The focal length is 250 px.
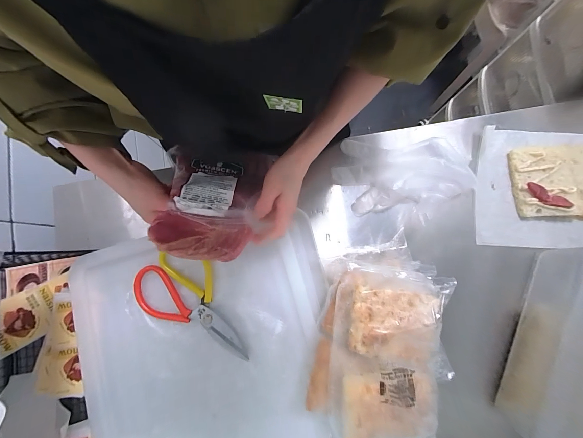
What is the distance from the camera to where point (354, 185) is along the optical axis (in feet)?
1.406

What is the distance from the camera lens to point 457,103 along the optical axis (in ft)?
3.275

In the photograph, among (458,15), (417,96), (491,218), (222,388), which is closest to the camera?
(458,15)

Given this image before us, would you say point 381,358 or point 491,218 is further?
point 491,218

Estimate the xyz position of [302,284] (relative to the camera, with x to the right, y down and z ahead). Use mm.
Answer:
(18, 101, 377)

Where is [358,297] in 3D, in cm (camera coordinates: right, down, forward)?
(8.5, 9.8, 30.8)

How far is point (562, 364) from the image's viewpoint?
1.060 ft

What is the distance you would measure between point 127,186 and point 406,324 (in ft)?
1.259

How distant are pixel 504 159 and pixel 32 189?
88.3 centimetres

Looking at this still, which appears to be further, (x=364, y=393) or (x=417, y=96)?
(x=417, y=96)

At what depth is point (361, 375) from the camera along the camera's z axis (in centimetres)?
29.5

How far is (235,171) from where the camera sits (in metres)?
0.383

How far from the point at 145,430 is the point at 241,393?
0.465 feet

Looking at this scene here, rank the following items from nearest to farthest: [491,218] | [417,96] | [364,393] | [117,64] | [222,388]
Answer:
[117,64] < [364,393] < [222,388] < [491,218] < [417,96]

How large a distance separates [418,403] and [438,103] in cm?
144.0

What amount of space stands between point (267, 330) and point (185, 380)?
5.37 inches

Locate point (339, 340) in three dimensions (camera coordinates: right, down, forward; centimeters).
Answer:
(6.3, 15.7, 31.9)

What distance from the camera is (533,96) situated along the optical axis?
690mm

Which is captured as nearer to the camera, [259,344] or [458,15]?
[458,15]

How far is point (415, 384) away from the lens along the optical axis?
0.295 meters

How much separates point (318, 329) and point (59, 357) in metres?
0.383

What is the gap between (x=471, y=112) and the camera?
2.983ft

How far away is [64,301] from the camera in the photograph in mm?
382
